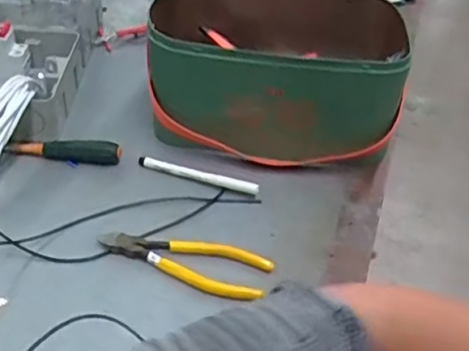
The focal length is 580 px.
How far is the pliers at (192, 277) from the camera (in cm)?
55.0
